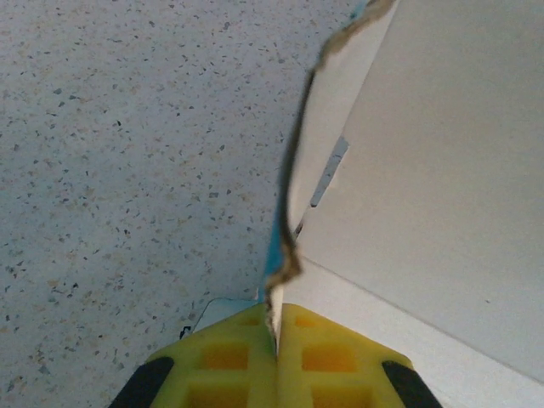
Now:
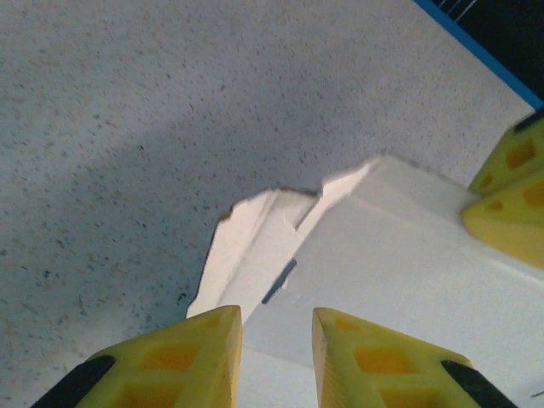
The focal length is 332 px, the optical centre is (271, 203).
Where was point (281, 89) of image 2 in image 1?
[310, 14]
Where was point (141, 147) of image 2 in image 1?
[118, 123]
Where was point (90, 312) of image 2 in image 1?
[54, 368]
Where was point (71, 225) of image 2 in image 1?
[27, 244]
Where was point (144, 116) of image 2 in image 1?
[120, 80]
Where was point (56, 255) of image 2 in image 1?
[6, 289]
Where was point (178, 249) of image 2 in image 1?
[176, 260]
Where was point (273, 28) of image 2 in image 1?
out of view
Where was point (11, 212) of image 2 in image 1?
out of view
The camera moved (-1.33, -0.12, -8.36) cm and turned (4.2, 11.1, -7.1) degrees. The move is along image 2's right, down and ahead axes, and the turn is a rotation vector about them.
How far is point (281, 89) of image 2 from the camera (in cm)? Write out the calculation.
Same point in image 1: (310, 14)
Lens distortion: small
With the camera's turn undone = (310, 14) rotated by (-4.2, -11.1, 7.1) degrees = (266, 49)
Parallax in y = 49 - 89 = -40 px
Pixels from centre = 49 - 203 = -154 px
Depth = (focal length * move down - pixels from centre * move ahead) / parallax = (332 * (-0.12) - (-154) * (-8.36)) / (-40) = (-39.84 - 1287.44) / (-40) = -1327.28 / (-40) = 33.2 cm
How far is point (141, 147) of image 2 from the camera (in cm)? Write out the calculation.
Same point in image 1: (118, 123)
Lens distortion: small
With the camera's turn undone = (118, 123) rotated by (-4.2, -11.1, 7.1) degrees = (46, 117)
Parallax in x = 46 - 141 = -95 px
Pixels from centre = 46 - 271 = -225 px
Depth = (focal length * move right - pixels from centre * move ahead) / parallax = (332 * (-1.33) - (-225) * (-8.36)) / (-95) = (-441.56 - 1881) / (-95) = -2322.56 / (-95) = 24.4 cm
